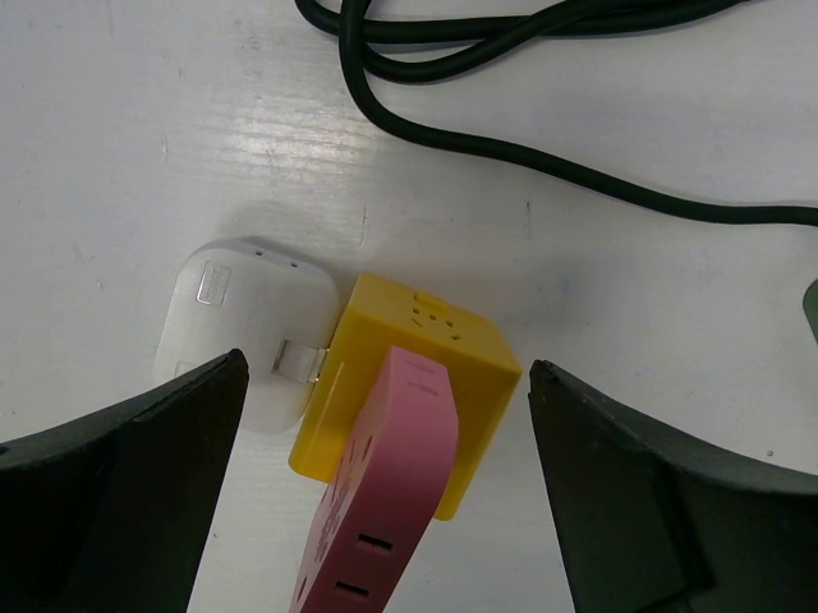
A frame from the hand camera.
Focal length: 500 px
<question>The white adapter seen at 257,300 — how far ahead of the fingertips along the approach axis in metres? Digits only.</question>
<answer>0.029</answer>
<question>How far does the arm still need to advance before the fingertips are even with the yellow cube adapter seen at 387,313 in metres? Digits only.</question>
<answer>0.018</answer>
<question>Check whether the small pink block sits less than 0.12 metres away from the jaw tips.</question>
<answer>Yes.</answer>
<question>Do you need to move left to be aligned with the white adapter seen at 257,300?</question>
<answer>Yes.</answer>
